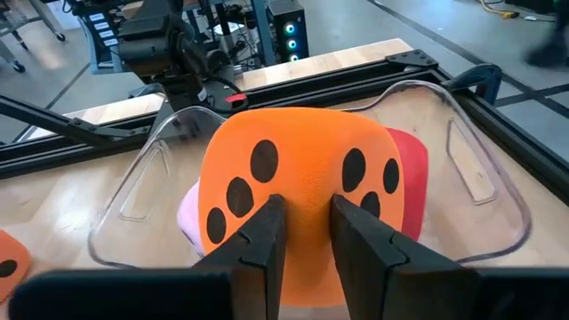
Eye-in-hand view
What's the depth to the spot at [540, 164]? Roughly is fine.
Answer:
27 cm
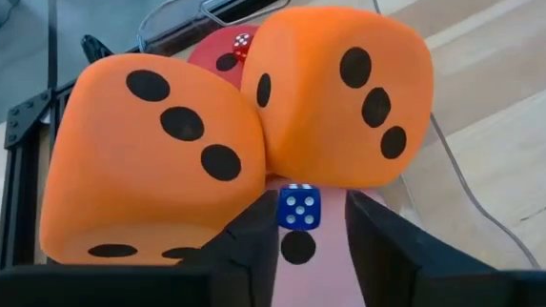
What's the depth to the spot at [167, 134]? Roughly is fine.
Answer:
13 cm
